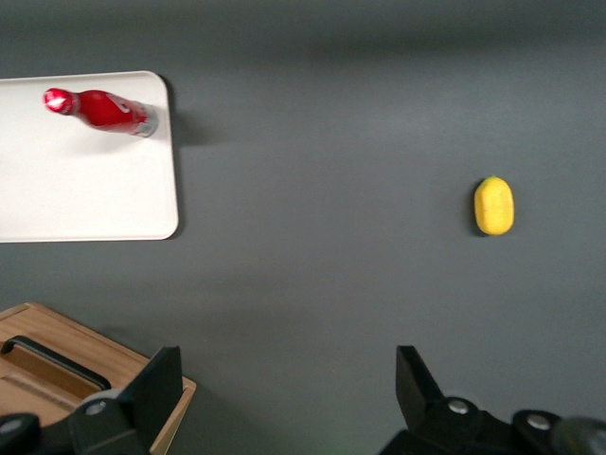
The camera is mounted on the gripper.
Input: Planning a pinch grasp: is the bottle at (99, 109) narrower than the 2 centimeters finger gap?
Output: no
Input: Say which is more distant from the camera: the bottle at (99, 109) or the tray at (85, 190).
Output: the tray
